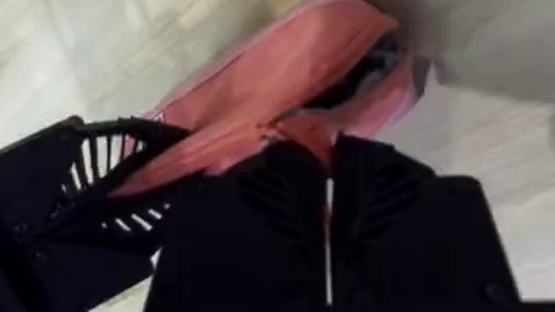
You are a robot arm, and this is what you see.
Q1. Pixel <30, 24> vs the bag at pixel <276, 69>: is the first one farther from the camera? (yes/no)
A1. Yes.

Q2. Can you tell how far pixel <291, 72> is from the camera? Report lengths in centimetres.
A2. ~24.2 cm.

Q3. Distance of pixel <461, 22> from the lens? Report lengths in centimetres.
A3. ~25.6 cm.

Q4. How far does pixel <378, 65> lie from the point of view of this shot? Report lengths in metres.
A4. ~0.249 m.

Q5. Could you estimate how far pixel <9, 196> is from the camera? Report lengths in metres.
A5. ~0.257 m.

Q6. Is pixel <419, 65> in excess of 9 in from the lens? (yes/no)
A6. Yes.

